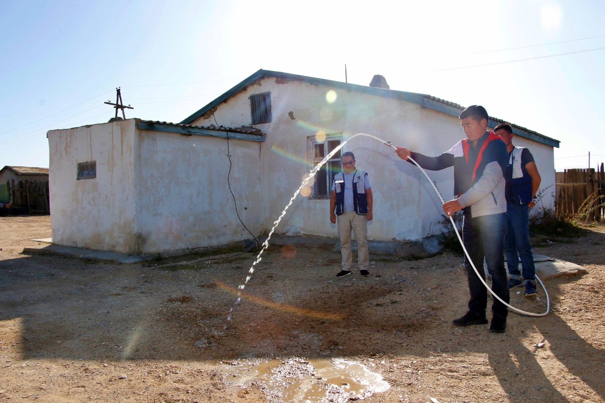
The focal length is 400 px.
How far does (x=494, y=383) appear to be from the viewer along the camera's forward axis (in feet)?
9.13

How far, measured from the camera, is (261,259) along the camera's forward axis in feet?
26.5

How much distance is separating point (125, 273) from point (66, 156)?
4.20 meters

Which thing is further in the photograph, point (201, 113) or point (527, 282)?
point (201, 113)

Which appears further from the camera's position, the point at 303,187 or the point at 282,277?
the point at 303,187

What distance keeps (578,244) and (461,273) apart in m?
4.40

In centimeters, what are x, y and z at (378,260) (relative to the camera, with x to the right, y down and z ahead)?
(139, 108, 737)

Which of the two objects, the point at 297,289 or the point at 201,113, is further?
the point at 201,113

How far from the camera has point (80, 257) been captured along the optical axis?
332 inches

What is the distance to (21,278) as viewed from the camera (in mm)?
6773

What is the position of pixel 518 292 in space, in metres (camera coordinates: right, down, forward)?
(2.50, 1.05, 4.66)

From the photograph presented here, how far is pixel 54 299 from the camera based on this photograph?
5.42 m

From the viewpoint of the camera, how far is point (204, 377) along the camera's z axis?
9.93ft

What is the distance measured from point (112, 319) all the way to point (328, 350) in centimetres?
254

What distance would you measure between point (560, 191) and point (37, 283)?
14.5 meters

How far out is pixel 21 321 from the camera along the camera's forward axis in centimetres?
445

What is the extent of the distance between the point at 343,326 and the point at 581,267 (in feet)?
11.6

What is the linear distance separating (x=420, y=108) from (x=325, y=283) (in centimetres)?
406

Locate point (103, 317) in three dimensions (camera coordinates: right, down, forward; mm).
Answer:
(-2245, 1310, 4543)

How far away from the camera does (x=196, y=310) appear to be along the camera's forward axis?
4.70 metres

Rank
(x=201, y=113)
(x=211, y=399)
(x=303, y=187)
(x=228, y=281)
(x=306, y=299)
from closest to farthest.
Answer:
1. (x=211, y=399)
2. (x=306, y=299)
3. (x=228, y=281)
4. (x=303, y=187)
5. (x=201, y=113)

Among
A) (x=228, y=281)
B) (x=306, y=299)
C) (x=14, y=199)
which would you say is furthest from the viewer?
(x=14, y=199)

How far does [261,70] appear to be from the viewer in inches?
400
